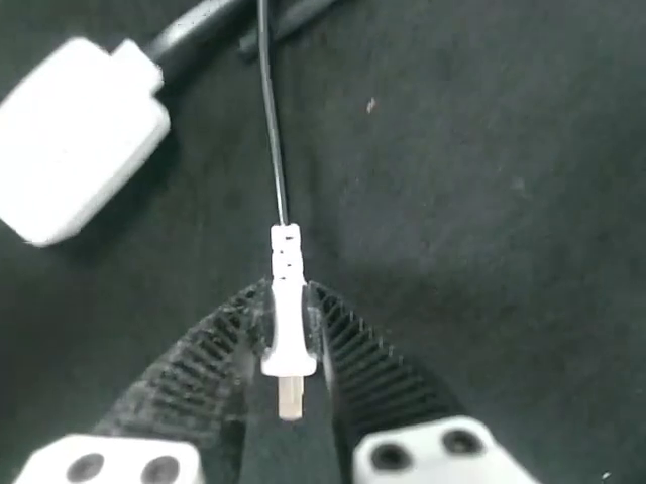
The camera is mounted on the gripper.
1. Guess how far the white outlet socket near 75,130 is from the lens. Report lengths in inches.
About 4.5 inches.
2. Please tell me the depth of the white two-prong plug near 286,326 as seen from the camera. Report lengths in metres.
About 0.123 metres.
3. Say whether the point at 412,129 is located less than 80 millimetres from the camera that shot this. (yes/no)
No.
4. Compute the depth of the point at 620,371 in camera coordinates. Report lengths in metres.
About 0.151 metres.
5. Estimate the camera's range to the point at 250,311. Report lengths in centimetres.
About 11.2 centimetres.
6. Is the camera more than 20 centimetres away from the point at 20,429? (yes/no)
No.
